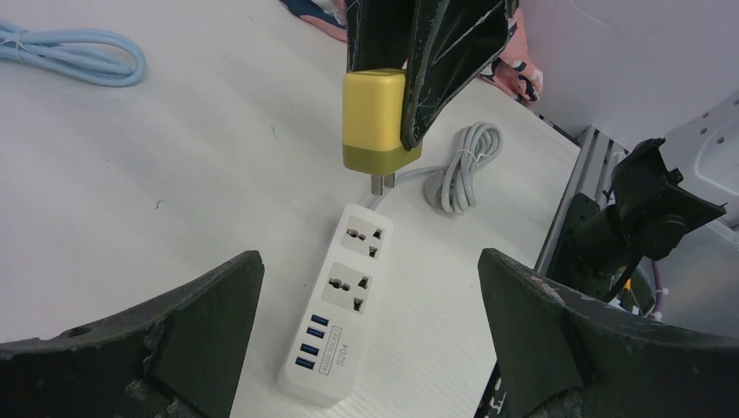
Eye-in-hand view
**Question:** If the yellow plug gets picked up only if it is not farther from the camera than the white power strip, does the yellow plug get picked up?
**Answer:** yes

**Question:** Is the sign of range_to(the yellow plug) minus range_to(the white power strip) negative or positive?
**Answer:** negative

